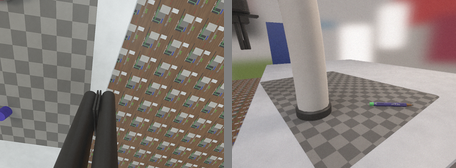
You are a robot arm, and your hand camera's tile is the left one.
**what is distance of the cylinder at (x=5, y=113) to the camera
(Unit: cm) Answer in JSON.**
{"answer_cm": 29.2}

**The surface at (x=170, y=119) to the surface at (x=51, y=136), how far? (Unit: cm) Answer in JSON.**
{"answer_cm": 108.5}

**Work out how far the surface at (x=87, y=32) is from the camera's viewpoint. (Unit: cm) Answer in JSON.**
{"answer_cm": 24.3}

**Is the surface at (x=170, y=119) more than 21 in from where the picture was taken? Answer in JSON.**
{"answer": true}

